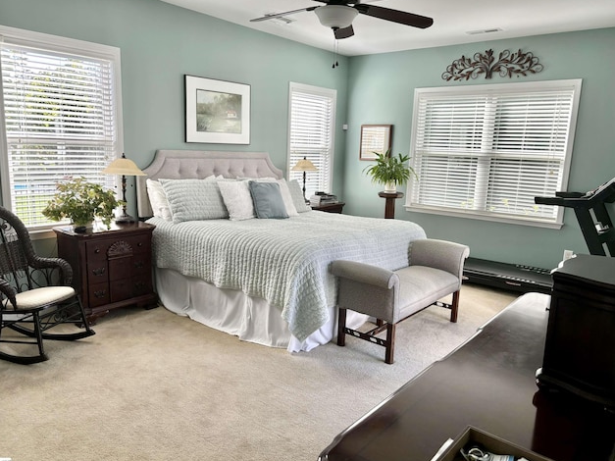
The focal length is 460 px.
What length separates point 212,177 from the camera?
4.97 m

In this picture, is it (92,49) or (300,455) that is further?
(92,49)

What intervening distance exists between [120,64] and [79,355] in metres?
2.62

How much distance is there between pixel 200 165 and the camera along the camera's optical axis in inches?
198

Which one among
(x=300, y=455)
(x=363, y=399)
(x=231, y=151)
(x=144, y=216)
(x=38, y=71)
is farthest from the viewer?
(x=231, y=151)

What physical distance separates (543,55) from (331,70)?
2.76 meters

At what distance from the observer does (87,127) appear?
4123mm

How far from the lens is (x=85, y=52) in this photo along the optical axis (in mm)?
3987

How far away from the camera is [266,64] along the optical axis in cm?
567

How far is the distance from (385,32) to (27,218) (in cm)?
424

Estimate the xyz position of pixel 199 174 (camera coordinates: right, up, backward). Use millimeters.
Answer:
(-1173, 614, -5021)

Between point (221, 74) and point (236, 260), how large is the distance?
2550 mm

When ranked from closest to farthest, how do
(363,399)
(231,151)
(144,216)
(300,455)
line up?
(300,455), (363,399), (144,216), (231,151)

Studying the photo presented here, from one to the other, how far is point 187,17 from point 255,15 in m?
0.69

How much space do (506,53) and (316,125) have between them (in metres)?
2.57

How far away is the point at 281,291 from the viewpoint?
337 centimetres

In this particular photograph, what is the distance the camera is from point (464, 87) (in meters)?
5.84

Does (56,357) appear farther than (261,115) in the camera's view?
No

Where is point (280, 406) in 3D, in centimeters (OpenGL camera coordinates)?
(-16, -104, -273)

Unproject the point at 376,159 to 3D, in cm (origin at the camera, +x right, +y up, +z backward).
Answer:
(97, 101, -655)

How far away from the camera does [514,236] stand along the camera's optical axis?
564 centimetres

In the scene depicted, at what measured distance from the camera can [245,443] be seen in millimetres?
2367

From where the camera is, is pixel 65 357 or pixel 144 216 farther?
pixel 144 216
